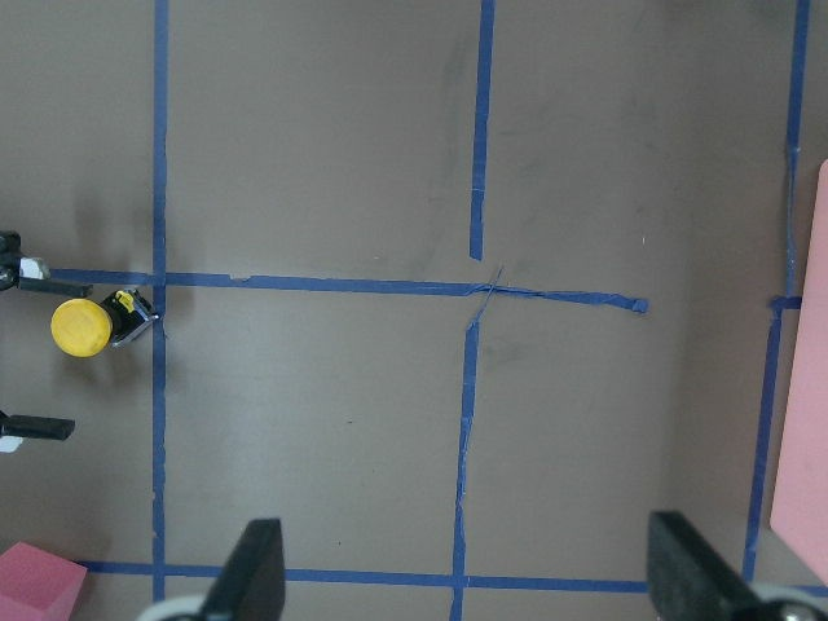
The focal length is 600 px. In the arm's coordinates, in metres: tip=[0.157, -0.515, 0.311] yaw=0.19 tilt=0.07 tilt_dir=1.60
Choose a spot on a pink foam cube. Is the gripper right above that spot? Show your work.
Pink foam cube: at (42, 582)
Where the gripper would land: (431, 371)
Error right in the image ~ -0.299 m
Error up in the image ~ -0.149 m
Image right, in the arm's axes = (cos(yaw), sin(yaw)) = (cos(0.19), sin(0.19)) = (0.982, 0.189)
Image up, in the arm's axes = (-sin(yaw), cos(yaw)) = (-0.189, 0.982)
Move = error right * image right + error up * image up = -0.299 * (0.982, 0.189) + (-0.149) * (-0.189, 0.982) = (-0.265, -0.203) m
Goal = tip + move = (0.157, -0.515) + (-0.265, -0.203) = (-0.108, -0.718) m
Length of the move = sqrt((-0.265)**2 + (-0.203)**2) = 0.334 m
Lined up (within 0.02 m)? 0.334 >= 0.02, so no
